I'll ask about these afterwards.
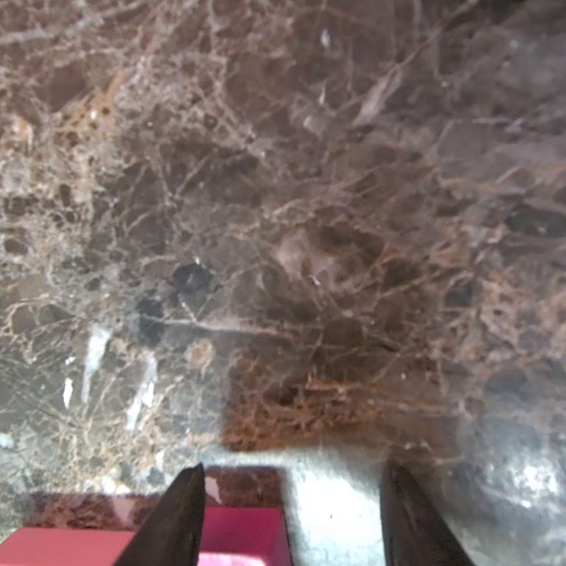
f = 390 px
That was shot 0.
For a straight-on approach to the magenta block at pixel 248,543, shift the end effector 10 millimeters to the left and 13 millimeters down.
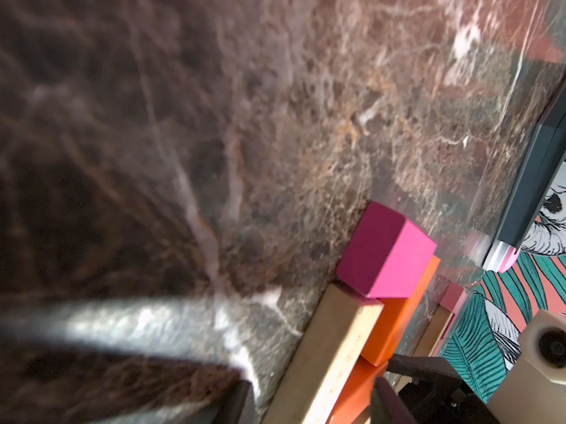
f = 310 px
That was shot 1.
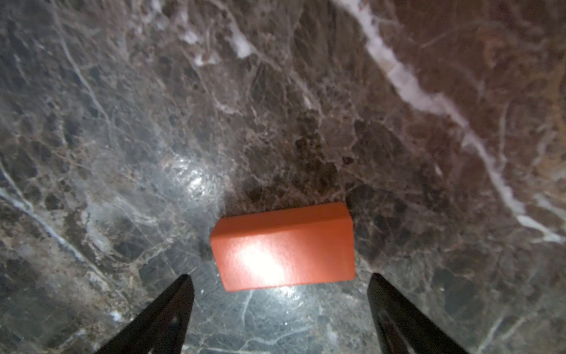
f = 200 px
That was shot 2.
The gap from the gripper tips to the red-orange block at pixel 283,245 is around 25 millimeters.
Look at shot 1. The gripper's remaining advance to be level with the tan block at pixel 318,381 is 10 millimeters.
